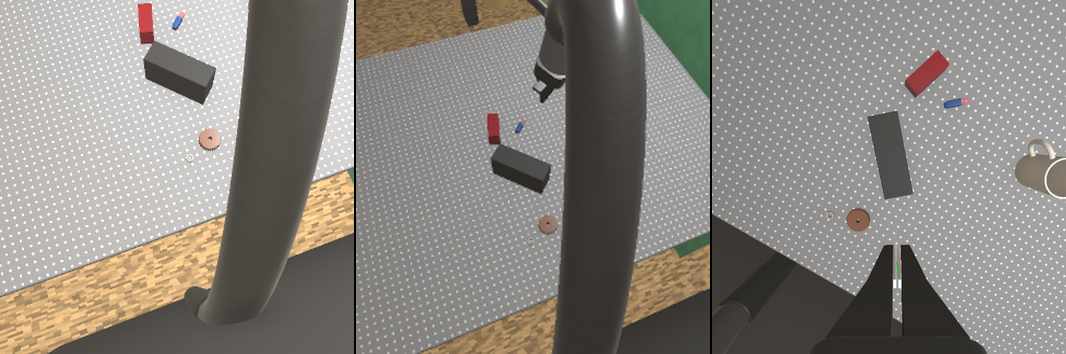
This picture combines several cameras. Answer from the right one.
Camera distance of the block at (890, 154)? Answer in a sentence. Answer: The block at (890, 154) is at a depth of 434 mm.
How far would I have to move to get from the block at (890, 154) to the mug at (1058, 177) in a straight line? Answer in a sentence. Answer: The actual distance between the block at (890, 154) and the mug at (1058, 177) is close to 341 mm.
Camera distance of the plug at (955, 102)? Answer in a sentence. Answer: From the lens, the plug at (955, 102) is about 485 mm away.
Estimate how far from the lens the gear at (856, 223) is. Answer in a sentence. Answer: The gear at (856, 223) is at a depth of 531 mm.
What depth would a depth sensor at the camera report for the nut at (829, 217)? Answer in a sentence. Answer: The camera sees the nut at (829, 217) at a depth of 541 mm.
